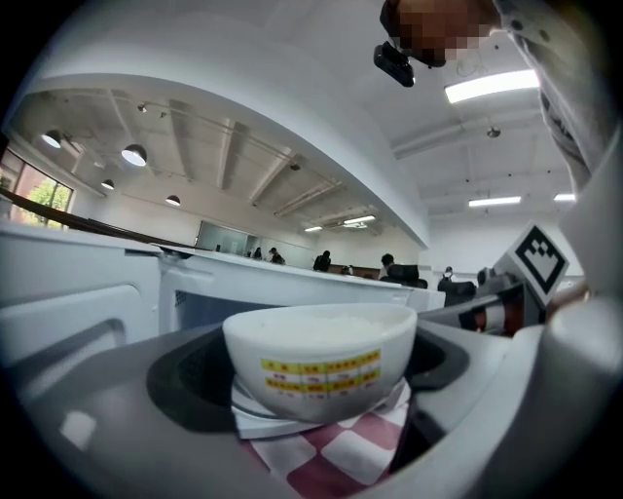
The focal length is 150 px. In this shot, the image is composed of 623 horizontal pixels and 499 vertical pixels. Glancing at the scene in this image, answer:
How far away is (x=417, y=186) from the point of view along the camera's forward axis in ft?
10.605

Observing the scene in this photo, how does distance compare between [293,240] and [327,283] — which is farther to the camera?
[293,240]

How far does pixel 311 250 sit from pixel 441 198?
511.4cm

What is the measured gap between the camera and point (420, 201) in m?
3.300

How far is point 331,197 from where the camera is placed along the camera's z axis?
469.4 cm

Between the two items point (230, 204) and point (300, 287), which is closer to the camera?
point (300, 287)

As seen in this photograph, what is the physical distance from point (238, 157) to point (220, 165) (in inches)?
32.03

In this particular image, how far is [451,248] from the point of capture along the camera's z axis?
11.652 feet

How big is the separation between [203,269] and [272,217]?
22.096 feet

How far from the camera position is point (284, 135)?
1.154 meters

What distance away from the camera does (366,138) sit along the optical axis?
6.028ft

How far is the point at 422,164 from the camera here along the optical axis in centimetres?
252.4

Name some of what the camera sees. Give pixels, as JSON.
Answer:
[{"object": "yellow label", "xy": [321, 367]}]

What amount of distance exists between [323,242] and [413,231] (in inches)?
166.07

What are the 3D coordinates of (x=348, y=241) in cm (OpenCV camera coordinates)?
(141.2, -34.6, 606.9)

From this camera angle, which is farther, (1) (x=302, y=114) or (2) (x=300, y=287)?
(1) (x=302, y=114)

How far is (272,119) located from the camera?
987mm

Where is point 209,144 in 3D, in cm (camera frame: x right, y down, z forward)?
(-279.8, -280.6, 294.1)
